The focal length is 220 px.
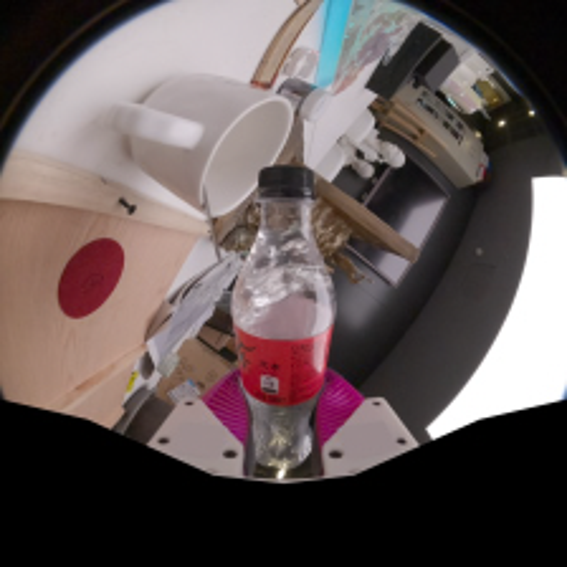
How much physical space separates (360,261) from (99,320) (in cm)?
247.8

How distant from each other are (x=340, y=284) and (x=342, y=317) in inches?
15.78

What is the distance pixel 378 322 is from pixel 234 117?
2793 millimetres

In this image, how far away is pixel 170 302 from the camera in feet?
1.348

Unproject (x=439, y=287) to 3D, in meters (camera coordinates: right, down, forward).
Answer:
(2.023, 0.065, 2.383)

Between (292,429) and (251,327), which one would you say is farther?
(292,429)

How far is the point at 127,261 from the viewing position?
0.638ft

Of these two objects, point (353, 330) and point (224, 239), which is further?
point (353, 330)

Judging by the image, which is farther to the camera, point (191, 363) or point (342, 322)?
point (342, 322)

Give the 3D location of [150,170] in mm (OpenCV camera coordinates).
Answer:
(-85, -71, 107)

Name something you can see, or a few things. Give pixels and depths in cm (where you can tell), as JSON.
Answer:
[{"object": "big white mug", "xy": [198, 132], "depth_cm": 7.4}, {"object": "beige box", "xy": [201, 365], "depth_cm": 79.4}, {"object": "clear plastic bottle", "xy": [279, 317]}, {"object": "red label", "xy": [279, 360], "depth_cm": 9.4}, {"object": "pale tabletop", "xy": [51, 267]}, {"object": "dark cap", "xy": [284, 180], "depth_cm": 8.7}]

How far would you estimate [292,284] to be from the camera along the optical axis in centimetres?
8.9

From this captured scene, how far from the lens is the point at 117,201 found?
11.5 centimetres

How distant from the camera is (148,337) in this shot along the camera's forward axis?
0.362 metres

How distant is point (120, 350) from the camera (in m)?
0.277

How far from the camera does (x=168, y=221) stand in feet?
0.661

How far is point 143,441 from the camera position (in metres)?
0.398

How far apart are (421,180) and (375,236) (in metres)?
2.480
